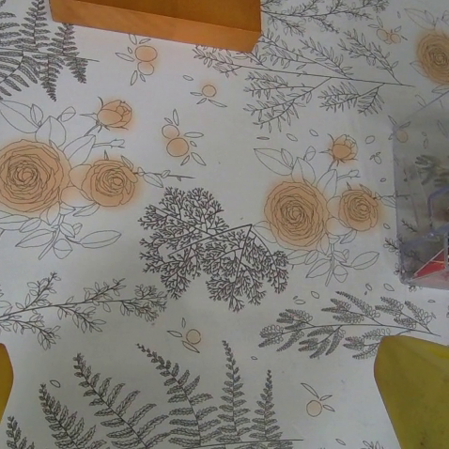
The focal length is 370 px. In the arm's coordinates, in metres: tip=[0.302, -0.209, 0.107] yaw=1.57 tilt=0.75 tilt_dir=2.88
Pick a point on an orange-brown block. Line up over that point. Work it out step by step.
Orange-brown block: pixel (155, 15)
Going straight down, the gripper lands at: (148, 342)
Gap right in the picture ≈ -0.002 m
Gap up in the picture ≈ 0.175 m
Picture right, in the arm's axes = (cos(yaw), sin(yaw)) = (cos(1.57), sin(1.57)) = (0.001, 1.000)
Picture up, in the arm's axes = (-sin(yaw), cos(yaw)) = (-1.000, 0.001)
Move = gap right × picture right + gap up × picture up = -0.002 × (0.001, 1.000) + 0.175 × (-1.000, 0.001) = (-0.175, -0.002) m
New position = tip + move = (0.302, -0.209) + (-0.175, -0.002) = (0.127, -0.211) m
Distance to move = √((-0.175)² + (-0.002)²) = 0.175 m
Lined up to begin with (within 0.02 m)? 0.175 ≥ 0.02, so no
